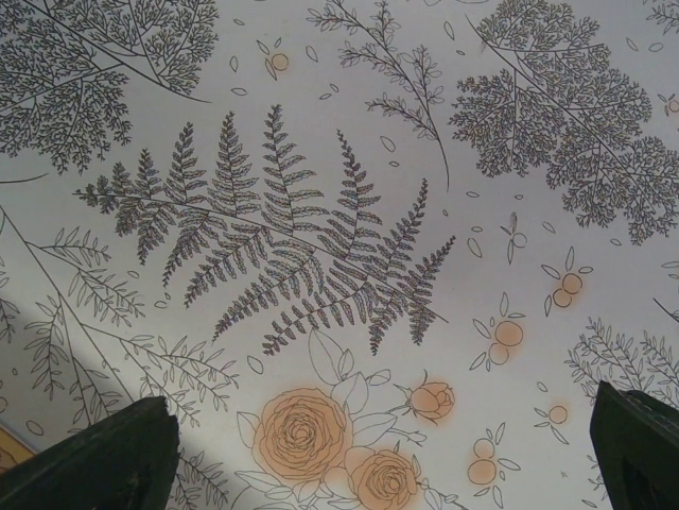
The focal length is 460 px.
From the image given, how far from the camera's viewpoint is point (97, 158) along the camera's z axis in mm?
199

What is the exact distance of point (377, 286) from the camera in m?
0.196

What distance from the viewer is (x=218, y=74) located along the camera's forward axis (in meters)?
0.201

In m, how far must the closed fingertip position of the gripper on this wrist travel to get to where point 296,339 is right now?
0.105

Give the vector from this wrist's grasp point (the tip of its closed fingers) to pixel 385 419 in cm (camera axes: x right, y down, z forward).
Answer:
(0.9, 3.6, 9.9)

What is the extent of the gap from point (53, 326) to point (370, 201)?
140mm

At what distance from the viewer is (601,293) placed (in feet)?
0.641

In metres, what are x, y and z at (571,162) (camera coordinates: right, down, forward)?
(0.106, -0.042, 0.198)

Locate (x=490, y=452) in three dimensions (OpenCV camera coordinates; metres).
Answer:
(0.066, 0.086, 0.193)

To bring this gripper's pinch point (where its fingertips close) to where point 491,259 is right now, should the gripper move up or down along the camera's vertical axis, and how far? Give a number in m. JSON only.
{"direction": "up", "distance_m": 0.033}

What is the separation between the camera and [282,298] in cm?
19.6

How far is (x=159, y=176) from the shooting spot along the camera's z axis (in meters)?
0.199

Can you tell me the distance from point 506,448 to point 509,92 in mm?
159

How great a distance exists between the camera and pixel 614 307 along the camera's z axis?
0.640ft

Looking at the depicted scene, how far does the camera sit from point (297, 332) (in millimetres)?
195

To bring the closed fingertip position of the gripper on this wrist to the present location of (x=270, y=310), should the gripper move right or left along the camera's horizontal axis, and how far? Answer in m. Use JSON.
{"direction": "left", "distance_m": 0.040}

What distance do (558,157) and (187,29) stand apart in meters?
0.172

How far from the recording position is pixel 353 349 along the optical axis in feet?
0.640

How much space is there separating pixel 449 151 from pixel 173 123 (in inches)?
4.67

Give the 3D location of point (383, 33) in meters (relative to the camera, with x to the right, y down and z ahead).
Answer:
(0.020, -0.098, 0.201)

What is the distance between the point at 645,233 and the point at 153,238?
0.218 meters

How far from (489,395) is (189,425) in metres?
0.128
